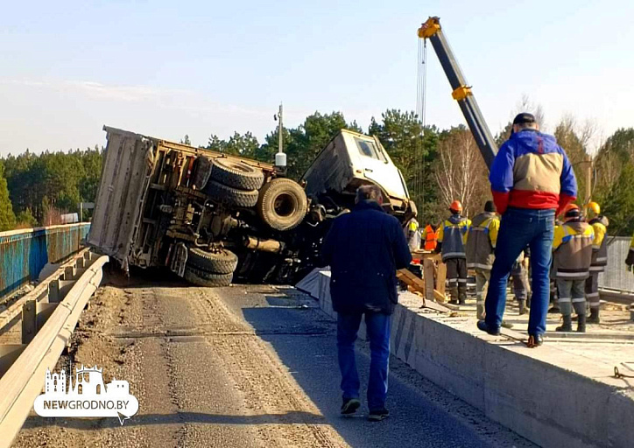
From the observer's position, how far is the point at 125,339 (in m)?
9.09

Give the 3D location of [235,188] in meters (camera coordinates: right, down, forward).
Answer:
(-1.48, -0.65, 14.95)

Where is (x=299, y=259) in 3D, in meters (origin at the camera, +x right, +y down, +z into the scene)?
(-0.37, 0.74, 17.09)

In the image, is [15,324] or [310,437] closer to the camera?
[310,437]

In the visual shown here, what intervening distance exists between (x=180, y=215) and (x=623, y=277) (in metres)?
9.70

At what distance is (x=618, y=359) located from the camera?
5953 millimetres

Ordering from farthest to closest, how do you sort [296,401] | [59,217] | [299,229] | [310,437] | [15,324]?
[59,217] > [299,229] > [15,324] > [296,401] > [310,437]

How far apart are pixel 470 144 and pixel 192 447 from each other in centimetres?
4621

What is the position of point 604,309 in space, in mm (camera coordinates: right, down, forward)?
(4592, 1363, 13070)

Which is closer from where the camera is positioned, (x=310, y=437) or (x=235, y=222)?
(x=310, y=437)

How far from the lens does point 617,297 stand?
12.5 meters

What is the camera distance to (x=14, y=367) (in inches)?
198

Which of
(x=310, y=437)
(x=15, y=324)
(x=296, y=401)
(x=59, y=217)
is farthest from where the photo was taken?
(x=59, y=217)

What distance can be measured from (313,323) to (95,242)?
677cm

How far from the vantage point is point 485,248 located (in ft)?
33.5

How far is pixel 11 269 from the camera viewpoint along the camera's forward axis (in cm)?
1397

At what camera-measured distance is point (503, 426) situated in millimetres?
5621

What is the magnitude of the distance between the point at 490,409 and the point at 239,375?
7.89 ft

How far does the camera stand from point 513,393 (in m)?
5.49

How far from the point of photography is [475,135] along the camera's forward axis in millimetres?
18438

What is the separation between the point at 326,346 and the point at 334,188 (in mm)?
8718

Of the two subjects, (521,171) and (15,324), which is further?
(15,324)

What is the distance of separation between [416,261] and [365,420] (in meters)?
8.15
